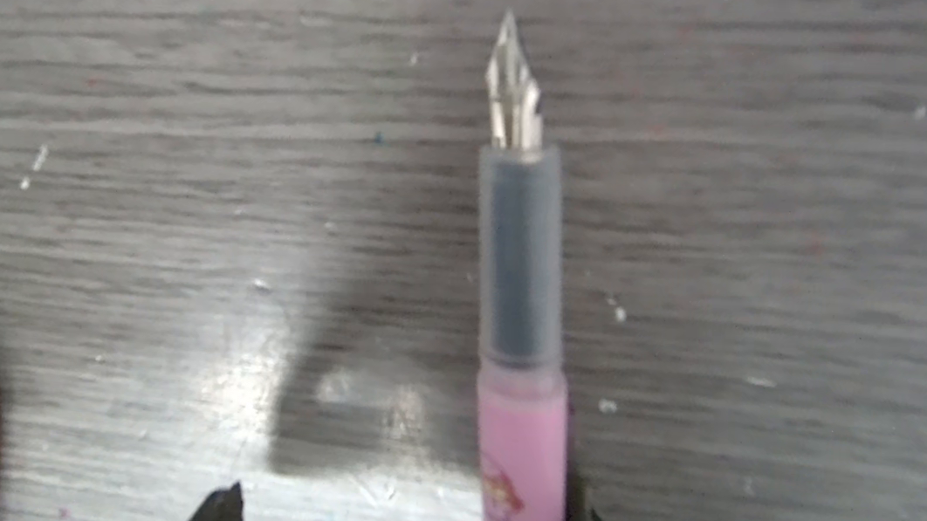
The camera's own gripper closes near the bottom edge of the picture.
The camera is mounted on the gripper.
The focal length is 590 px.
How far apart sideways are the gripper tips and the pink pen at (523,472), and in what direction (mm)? Right 18 mm.
